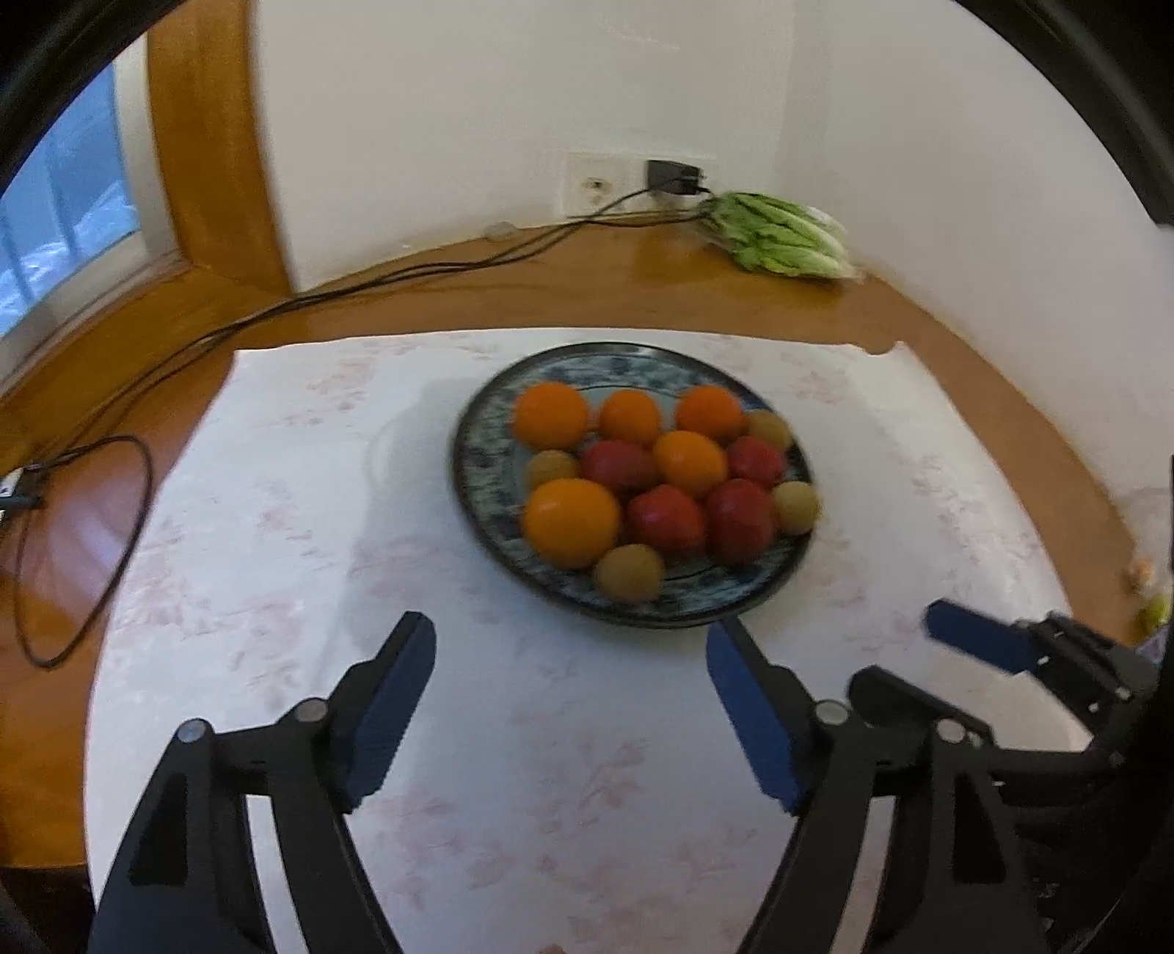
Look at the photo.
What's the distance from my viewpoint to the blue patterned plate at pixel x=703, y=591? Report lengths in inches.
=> About 6.8 inches.
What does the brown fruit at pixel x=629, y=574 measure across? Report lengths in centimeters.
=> Around 2.5 centimeters, I'd say.
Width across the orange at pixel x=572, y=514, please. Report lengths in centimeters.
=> 3.4 centimeters wide.
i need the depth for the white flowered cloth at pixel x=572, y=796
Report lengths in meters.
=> I'd estimate 0.130 meters.
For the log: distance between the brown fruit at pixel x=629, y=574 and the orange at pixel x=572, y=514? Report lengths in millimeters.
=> About 30 millimeters apart.
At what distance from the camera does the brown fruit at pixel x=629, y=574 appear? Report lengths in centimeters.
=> It's about 15.4 centimeters away.
